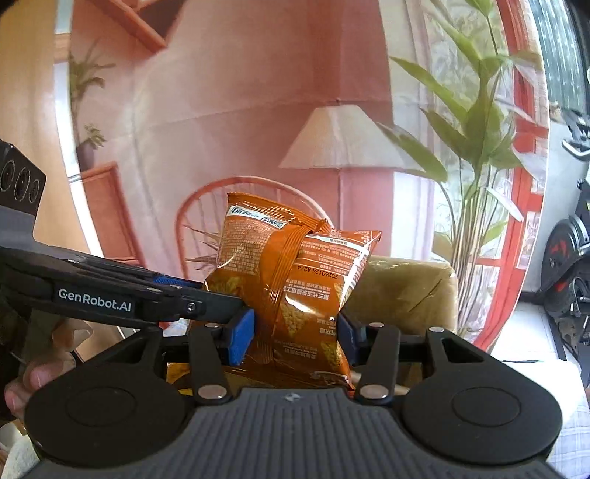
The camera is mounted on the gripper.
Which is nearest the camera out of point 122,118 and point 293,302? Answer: point 293,302
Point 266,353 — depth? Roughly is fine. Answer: 15 cm
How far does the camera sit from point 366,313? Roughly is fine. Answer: 40 cm
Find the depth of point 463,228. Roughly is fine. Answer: 50 cm
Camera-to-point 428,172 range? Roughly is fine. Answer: 48 cm
